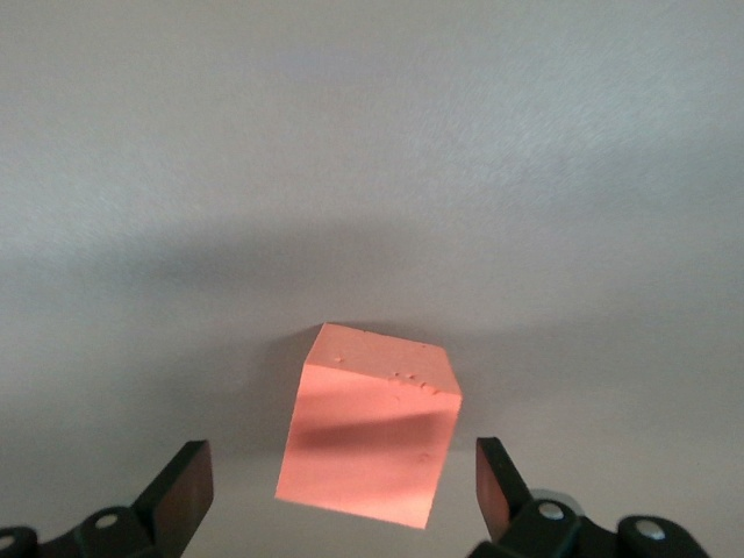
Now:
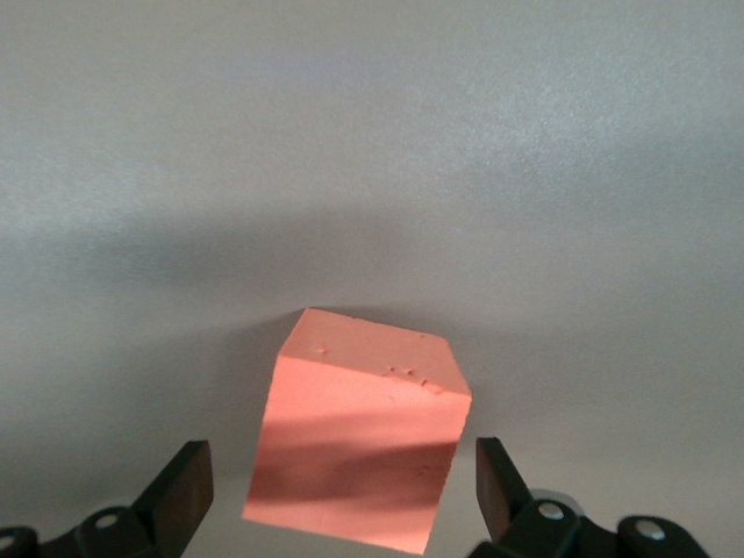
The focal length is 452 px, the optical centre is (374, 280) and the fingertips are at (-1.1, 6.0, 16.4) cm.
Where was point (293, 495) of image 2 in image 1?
[316, 479]
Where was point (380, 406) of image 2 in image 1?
[387, 404]
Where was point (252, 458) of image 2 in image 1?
[282, 448]
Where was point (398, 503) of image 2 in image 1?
[402, 486]
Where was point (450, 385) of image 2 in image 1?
[445, 387]
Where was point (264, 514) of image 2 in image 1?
[293, 494]
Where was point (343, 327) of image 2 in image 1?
[356, 339]
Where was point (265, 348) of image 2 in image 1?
[290, 357]
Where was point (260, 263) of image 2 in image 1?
[280, 279]
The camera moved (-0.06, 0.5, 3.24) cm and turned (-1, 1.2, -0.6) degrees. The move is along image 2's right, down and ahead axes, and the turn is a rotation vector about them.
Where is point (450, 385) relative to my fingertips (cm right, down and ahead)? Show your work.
In image 1: (445, 387)
Lens distortion: small
Corrected for the turn = (445, 387) rotated by (1, -1.2, 0.6) degrees = (434, 379)
Disparity in x = 434 - 450 = -16 px
Pixels from centre = 434 - 374 = 60 px
Depth = (focal length × move right - pixels from centre × move ahead) / disparity = (452 × (-0.06) - 60 × 3.24) / (-16) = (-27.12 - 194.4) / (-16) = -221.52 / (-16) = 13.8 cm
Right of the camera = (x - centre x) × depth / focal length = (450 - 374) × 13.8 / 452 = 2.3 cm
Down from the camera = (y - centre y) × depth / focal length = (385 - 280) × 13.8 / 452 = 3.2 cm
Offset = (right, down, depth) - fingertips = (2.3, 3.2, 13.8) - (-1.1, 6.0, 16.4) = (3.4, -2.8, -2.6) cm
Would closing now pinch that exact spot? no
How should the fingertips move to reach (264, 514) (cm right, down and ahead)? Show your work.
In image 1: (293, 494)
Lens distortion: small
Corrected for the turn = (293, 494) rotated by (1, -1.2, 0.6) degrees = (282, 484)
Disparity in y = 484 - 514 = -30 px
Pixels from centre = 484 - 280 = 204 px
Depth = (focal length × move down - pixels from centre × move ahead) / disparity = (452 × 0.5 - 204 × 3.24) / (-30) = (226 - 660.96) / (-30) = -434.96 / (-30) = 14.5 cm
Right of the camera = (x - centre x) × depth / focal length = (264 - 374) × 14.5 / 452 = -3.5 cm
Down from the camera = (y - centre y) × depth / focal length = (514 - 280) × 14.5 / 452 = 7.5 cm
Offset = (right, down, depth) - fingertips = (-3.5, 7.5, 14.5) - (-1.1, 6.0, 16.4) = (-2.4, 1.5, -1.9) cm
Would closing now pinch that exact spot? maybe
